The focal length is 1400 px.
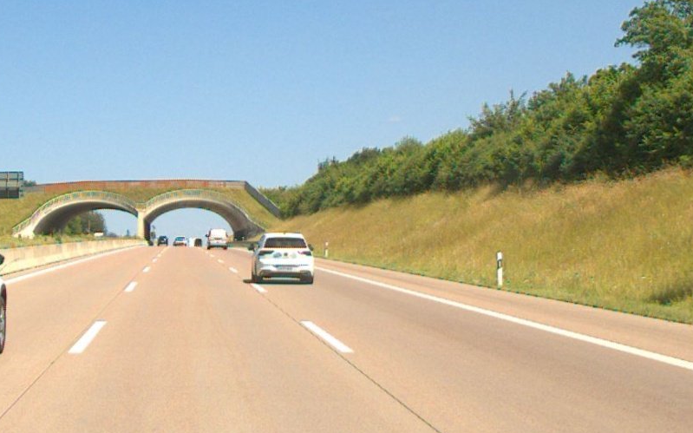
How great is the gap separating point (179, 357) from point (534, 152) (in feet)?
195

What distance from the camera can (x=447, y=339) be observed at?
20256mm

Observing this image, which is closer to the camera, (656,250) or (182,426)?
(182,426)

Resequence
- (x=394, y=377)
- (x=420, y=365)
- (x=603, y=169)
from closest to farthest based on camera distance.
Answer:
(x=394, y=377)
(x=420, y=365)
(x=603, y=169)

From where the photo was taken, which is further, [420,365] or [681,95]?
[681,95]

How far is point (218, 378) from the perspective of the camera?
569 inches

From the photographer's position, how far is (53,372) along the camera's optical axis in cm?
1480

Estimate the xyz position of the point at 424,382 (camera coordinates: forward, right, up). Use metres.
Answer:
(14.49, 0.79, -1.62)

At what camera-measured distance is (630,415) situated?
12164mm

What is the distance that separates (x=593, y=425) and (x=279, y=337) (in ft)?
30.4

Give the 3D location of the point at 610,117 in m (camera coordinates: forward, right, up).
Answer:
(63.99, 11.71, 4.22)

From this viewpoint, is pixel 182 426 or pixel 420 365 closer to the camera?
pixel 182 426

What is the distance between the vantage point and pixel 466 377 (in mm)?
15044

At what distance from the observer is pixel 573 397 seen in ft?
44.1

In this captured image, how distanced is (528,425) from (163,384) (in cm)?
406

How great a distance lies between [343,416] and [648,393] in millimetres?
3669

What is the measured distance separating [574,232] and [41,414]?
42522mm

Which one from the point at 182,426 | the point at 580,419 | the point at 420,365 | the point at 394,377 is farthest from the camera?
the point at 420,365

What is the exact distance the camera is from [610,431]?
36.5 ft

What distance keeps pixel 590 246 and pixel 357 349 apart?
30.3 metres

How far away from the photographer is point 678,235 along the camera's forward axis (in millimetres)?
40110

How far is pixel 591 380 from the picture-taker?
1482 cm

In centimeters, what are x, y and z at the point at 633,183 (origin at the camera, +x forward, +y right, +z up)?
(5327, 1060, 117)
